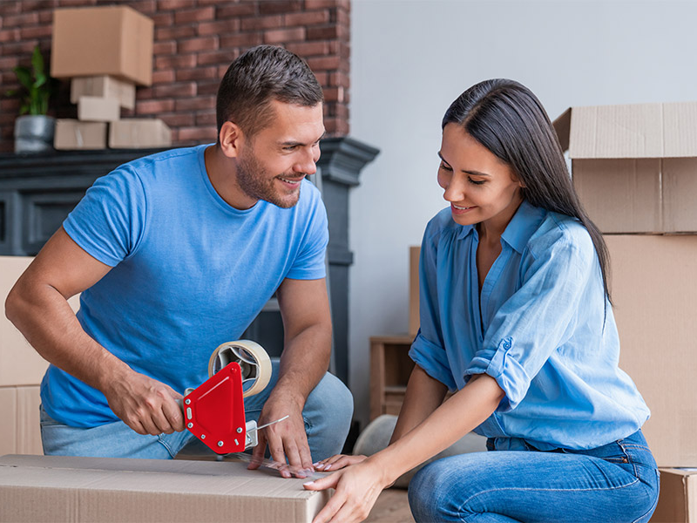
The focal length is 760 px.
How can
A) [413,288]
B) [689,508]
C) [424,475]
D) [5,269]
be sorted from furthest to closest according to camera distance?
[413,288]
[5,269]
[689,508]
[424,475]

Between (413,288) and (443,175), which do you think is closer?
(443,175)

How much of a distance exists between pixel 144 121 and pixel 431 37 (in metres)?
1.32

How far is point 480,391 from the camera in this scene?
1.07 meters

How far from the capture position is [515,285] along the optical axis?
122cm

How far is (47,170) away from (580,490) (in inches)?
117

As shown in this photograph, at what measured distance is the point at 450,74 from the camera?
10.7ft

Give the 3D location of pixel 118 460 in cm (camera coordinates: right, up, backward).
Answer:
(-36, -31, -119)

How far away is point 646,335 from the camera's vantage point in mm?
1546

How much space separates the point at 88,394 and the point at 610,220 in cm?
111

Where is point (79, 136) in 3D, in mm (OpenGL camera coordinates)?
(-1226, 570, -3458)

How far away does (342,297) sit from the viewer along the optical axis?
3317 millimetres

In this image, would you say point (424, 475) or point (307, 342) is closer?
point (424, 475)

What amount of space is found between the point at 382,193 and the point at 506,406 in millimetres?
2309

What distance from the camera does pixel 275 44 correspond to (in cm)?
343

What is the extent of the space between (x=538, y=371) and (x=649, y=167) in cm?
62

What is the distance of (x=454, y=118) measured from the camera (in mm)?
1197

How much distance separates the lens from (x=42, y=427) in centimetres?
154

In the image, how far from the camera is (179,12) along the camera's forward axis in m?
3.57

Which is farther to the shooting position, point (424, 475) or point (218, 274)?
point (218, 274)

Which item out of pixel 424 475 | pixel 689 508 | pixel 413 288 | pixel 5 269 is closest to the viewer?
pixel 424 475

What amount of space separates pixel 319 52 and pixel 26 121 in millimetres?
1405

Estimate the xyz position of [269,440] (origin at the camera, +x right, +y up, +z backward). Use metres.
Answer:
(-0.13, -0.29, -1.23)
